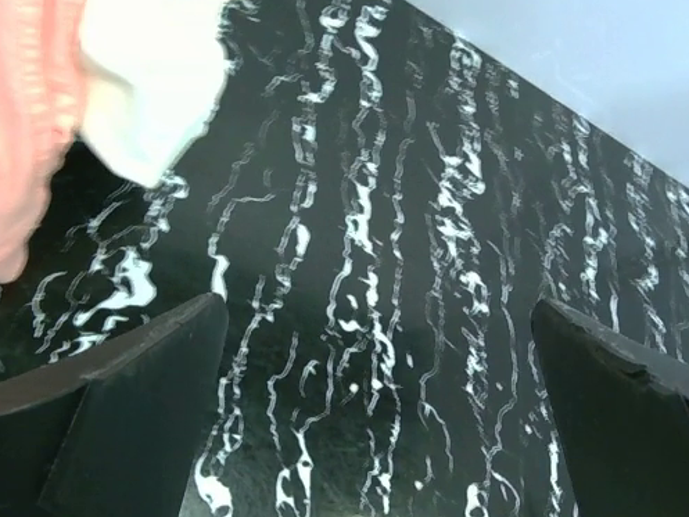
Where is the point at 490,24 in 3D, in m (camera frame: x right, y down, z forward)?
(0.172, -0.277, 0.617)

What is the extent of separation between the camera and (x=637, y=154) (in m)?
0.78

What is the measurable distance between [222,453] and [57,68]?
240 mm

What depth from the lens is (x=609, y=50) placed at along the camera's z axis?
2.043ft

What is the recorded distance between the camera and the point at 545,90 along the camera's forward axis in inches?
27.53

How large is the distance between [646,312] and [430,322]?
359mm

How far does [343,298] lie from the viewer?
0.43 metres

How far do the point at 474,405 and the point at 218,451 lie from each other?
22.6 centimetres

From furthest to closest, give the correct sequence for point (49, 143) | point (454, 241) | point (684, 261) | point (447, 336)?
1. point (684, 261)
2. point (454, 241)
3. point (447, 336)
4. point (49, 143)

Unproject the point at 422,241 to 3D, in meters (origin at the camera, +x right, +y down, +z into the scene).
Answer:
(0.072, -0.016, 0.497)

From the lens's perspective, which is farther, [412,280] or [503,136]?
[503,136]

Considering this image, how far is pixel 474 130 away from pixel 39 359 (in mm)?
465

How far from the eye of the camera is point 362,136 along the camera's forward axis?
1.642 ft

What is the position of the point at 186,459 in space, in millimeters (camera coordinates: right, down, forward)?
(-35, 45, 124)

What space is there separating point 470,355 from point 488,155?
0.23m

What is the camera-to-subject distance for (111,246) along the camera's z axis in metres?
0.36

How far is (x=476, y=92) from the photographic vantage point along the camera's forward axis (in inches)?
24.32

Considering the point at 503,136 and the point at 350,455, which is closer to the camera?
the point at 350,455

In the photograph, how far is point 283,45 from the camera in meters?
0.49

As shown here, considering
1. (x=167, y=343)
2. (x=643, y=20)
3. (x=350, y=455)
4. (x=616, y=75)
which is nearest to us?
(x=167, y=343)

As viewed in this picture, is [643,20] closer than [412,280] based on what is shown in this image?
No

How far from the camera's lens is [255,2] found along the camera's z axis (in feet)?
1.59

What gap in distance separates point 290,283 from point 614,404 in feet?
1.08
